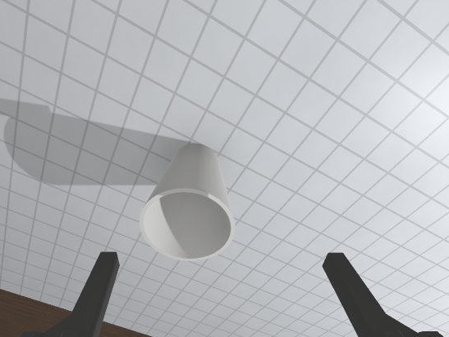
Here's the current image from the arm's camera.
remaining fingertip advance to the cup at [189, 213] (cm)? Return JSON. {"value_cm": 9.9}
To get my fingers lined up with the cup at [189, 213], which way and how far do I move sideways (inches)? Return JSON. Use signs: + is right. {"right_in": -0.8}
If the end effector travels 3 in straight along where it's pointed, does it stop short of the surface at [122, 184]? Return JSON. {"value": true}
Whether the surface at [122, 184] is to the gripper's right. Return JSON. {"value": false}
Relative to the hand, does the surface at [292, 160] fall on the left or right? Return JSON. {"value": "right"}
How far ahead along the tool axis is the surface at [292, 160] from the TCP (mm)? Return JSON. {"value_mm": 140}
